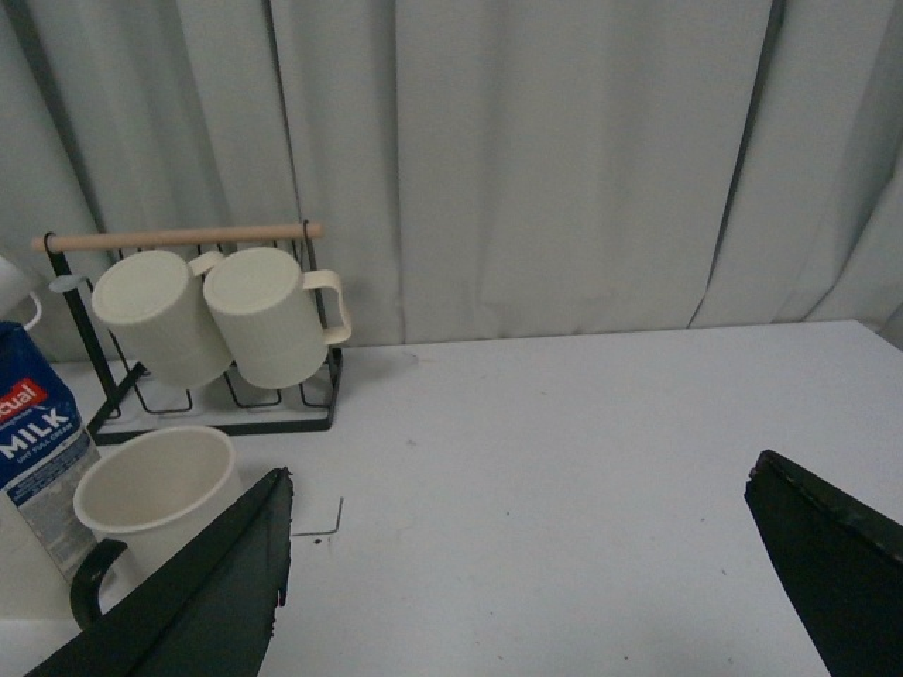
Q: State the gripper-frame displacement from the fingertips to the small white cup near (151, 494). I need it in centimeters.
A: Move the gripper 21.9 cm to the left, 21.6 cm down and 20.9 cm forward.
